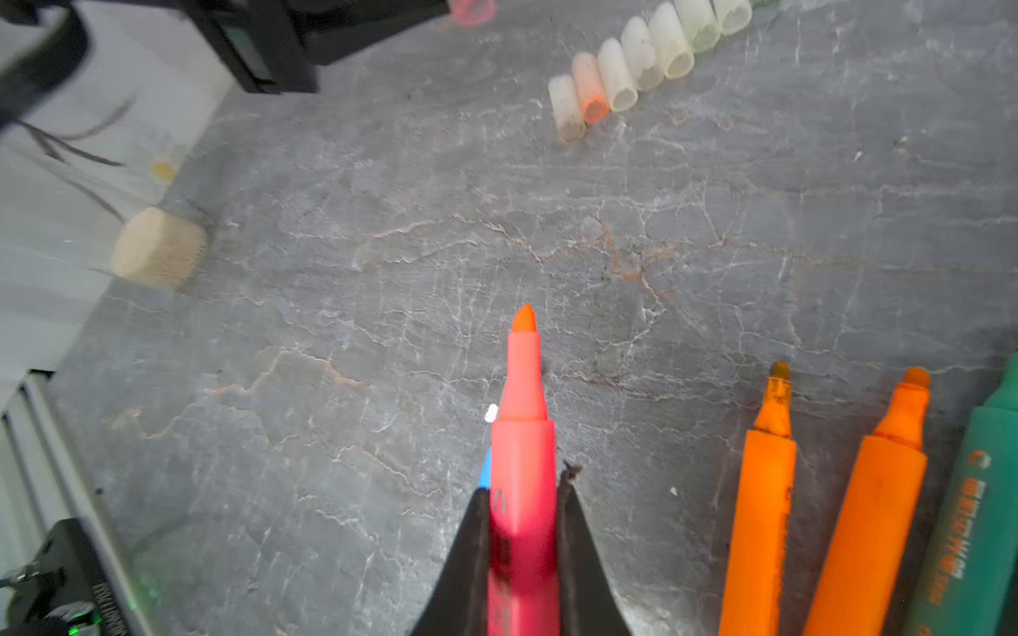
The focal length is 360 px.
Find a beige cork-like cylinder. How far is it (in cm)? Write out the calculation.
Pixel: (157, 253)
Edges: (145, 285), (173, 215)
Apparent size = sqrt((173 - 145)^2 + (285 - 215)^2) = 75 px
Real size ≈ 6.1 cm
Distance from the camera = focal length * real size / apparent size = 360 * 6.1 / 75 = 29.3 cm
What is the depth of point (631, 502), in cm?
14.6
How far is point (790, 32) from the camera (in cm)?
17.9
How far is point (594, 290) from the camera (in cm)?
17.8
